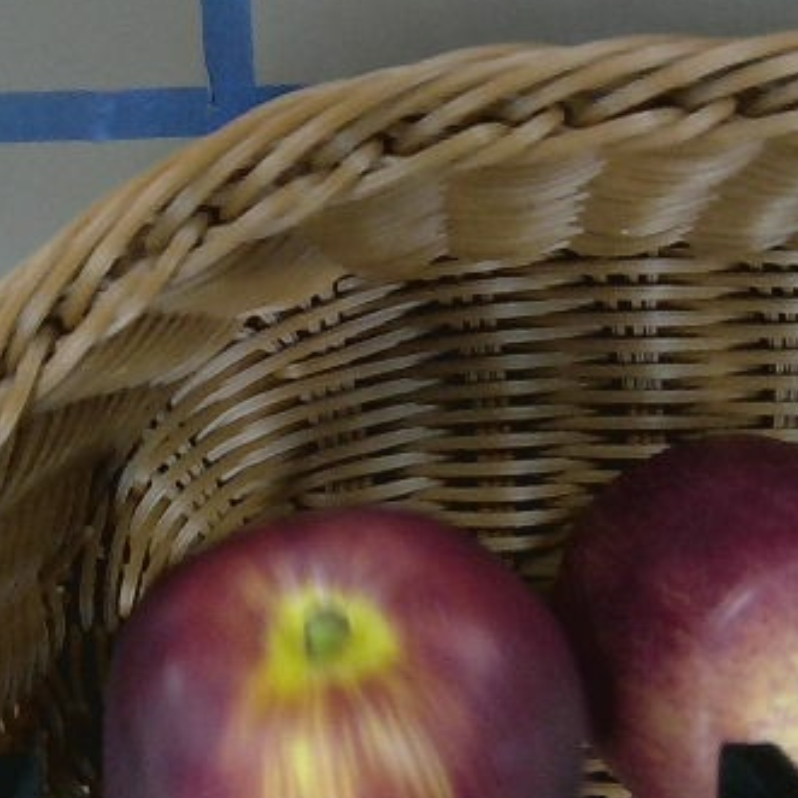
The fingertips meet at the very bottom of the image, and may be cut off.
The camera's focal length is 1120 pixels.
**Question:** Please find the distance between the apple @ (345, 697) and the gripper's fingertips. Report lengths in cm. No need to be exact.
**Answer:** Estimated at 1 cm.

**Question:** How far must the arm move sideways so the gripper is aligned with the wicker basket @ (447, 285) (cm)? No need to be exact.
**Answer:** Just about 2 cm to the right.

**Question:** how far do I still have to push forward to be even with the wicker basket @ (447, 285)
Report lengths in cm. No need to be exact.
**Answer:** Still 7 cm.

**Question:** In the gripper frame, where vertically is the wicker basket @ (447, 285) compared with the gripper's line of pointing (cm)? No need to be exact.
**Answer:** A correction of 7 cm up.

